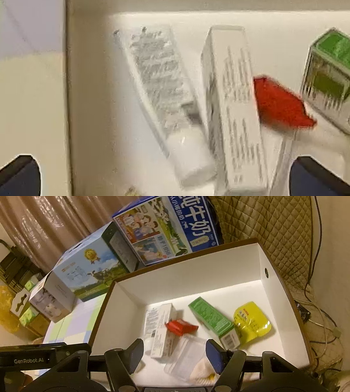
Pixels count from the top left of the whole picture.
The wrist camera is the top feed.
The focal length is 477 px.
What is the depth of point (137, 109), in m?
0.351
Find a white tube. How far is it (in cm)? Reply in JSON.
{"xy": [164, 92], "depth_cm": 34.7}
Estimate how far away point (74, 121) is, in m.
0.335
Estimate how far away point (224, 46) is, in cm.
34.5
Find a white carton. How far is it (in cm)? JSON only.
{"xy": [236, 114], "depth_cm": 31.4}
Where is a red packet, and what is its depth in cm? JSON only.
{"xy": [279, 103], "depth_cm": 32.0}
